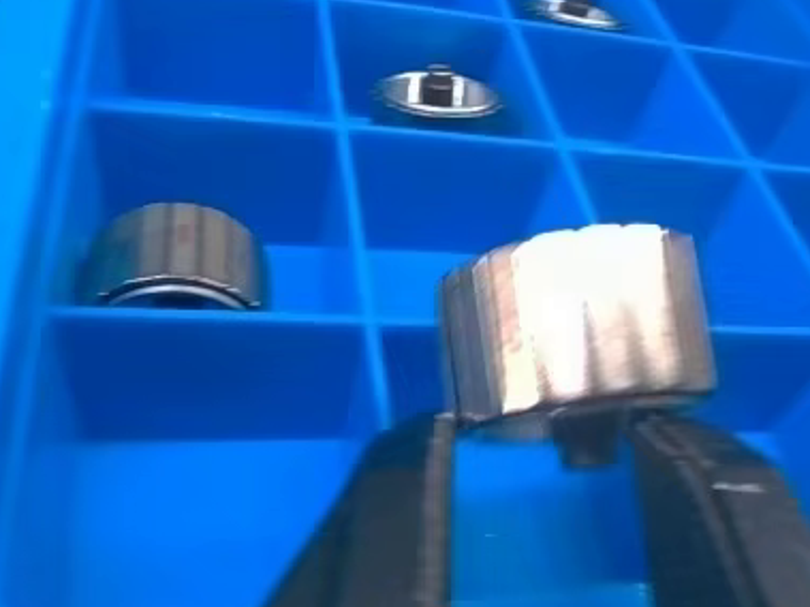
distance camera the metal roller
Answer:
96 mm.
How much is the width of the metal roller?
Answer:
32 mm.
